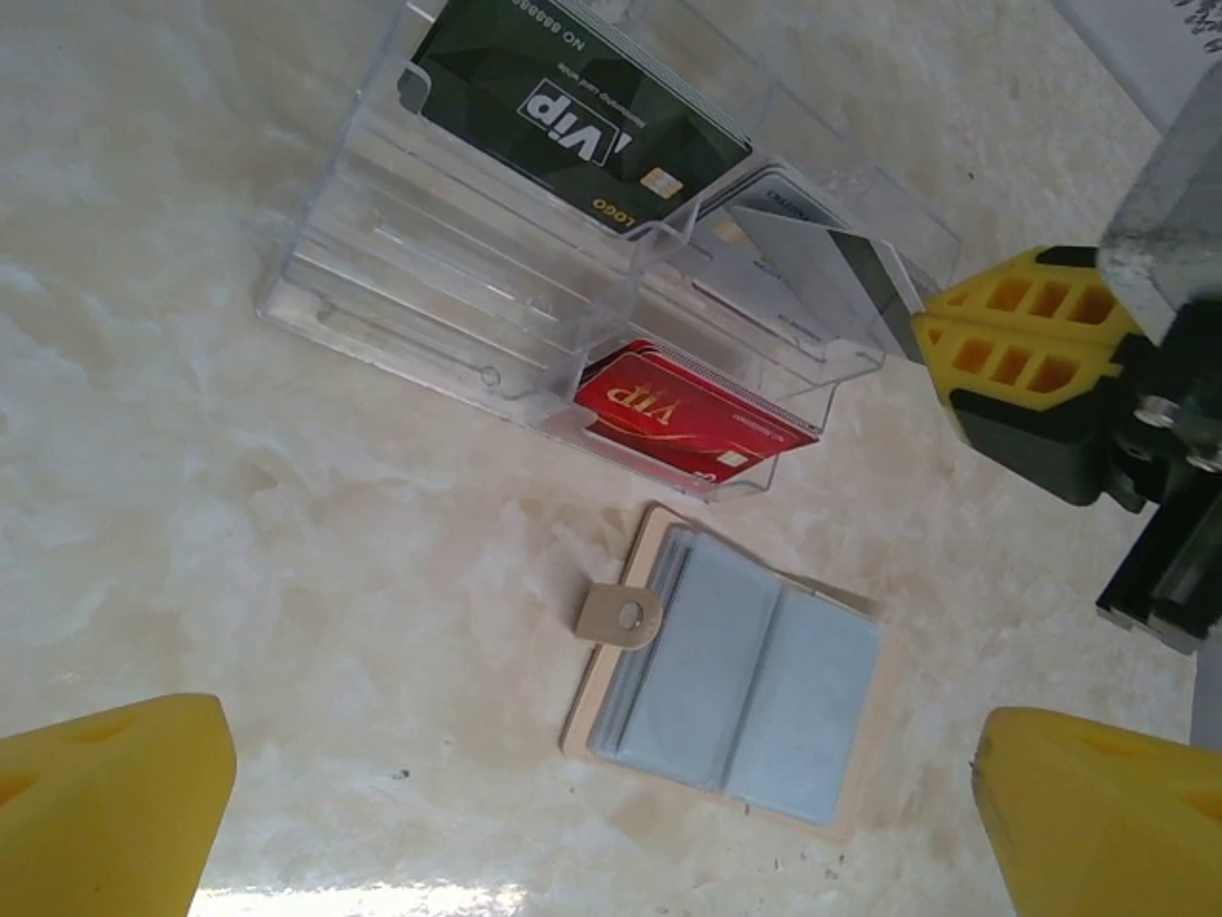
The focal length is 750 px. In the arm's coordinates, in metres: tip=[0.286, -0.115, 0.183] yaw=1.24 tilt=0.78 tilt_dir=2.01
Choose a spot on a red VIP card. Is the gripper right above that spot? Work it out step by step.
Red VIP card: pixel (669, 409)
Spot straight below the gripper: (287, 598)
Error right in the image ≈ 0.119 m
Error up in the image ≈ 0.064 m
Image right, in the arm's axes = (cos(yaw), sin(yaw)) = (cos(1.24), sin(1.24)) = (0.325, 0.946)
Image up, in the arm's axes = (-sin(yaw), cos(yaw)) = (-0.946, 0.325)
Move = error right · image right + error up · image up = 0.119 · (0.325, 0.946) + 0.064 · (-0.946, 0.325) = (-0.022, 0.133) m
Target = tip + move = (0.286, -0.115) + (-0.022, 0.133) = (0.264, 0.018) m
Distance to move = √((-0.022)² + 0.133²) = 0.135 m
Lined up (within 0.02 m)? 0.135 ≥ 0.02, so no
